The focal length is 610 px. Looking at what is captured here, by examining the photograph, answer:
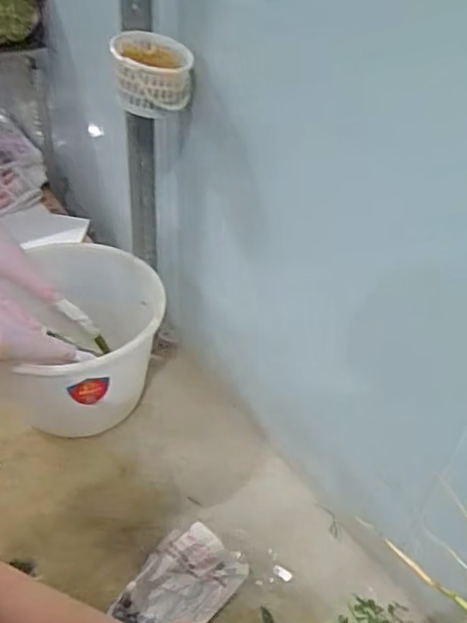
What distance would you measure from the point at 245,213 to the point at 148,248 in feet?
0.986

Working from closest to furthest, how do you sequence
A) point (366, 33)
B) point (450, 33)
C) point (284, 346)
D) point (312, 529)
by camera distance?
point (450, 33) < point (366, 33) < point (312, 529) < point (284, 346)

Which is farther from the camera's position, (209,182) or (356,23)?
(209,182)

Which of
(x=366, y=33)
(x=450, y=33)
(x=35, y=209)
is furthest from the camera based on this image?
(x=35, y=209)

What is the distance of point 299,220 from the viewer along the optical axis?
5.400 ft

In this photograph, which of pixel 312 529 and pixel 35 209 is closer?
pixel 312 529

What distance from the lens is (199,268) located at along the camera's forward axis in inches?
74.52

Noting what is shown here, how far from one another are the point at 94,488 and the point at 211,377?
0.487 meters

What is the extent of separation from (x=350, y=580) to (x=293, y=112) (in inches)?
45.61

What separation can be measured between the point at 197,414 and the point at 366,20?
3.729ft

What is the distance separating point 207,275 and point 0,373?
0.678 m

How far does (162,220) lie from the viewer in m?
1.864

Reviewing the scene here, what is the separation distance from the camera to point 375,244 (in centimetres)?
147.4

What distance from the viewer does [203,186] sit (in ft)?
5.676

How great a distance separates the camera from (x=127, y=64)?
1265 mm

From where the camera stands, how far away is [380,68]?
1201 millimetres

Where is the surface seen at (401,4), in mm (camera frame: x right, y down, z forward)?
(281, -508, 1050)

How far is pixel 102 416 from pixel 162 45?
3.296ft

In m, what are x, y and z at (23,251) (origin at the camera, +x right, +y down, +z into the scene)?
(-0.573, -0.159, 1.714)

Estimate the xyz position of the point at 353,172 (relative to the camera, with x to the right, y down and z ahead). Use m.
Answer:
(0.278, -0.317, 1.429)

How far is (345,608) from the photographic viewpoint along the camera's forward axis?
145.8 cm

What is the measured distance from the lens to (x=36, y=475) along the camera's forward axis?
165.6 centimetres

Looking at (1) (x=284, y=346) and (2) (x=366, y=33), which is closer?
(2) (x=366, y=33)
